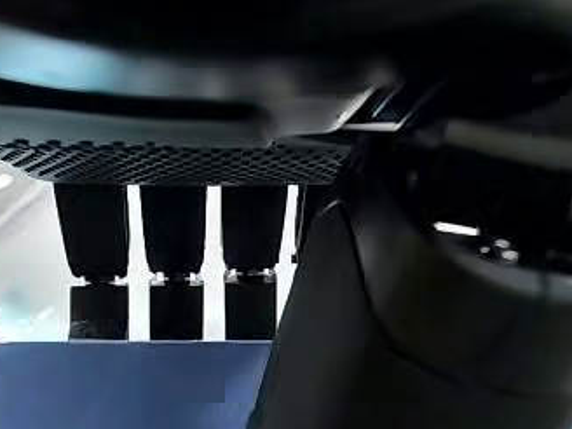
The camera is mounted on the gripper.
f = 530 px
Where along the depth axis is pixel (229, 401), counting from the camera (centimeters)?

about 9.7 centimeters

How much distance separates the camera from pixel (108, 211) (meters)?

about 0.127 meters

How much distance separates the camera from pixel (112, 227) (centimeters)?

about 13.2 centimeters

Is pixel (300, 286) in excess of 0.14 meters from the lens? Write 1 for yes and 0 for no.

0

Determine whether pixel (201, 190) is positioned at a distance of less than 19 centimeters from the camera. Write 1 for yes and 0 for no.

1

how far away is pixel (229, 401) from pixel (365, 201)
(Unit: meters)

about 0.057 meters

